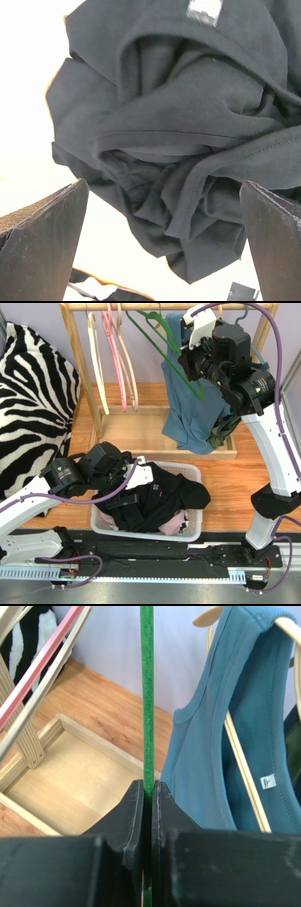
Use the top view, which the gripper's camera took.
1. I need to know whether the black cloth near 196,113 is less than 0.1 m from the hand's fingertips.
yes
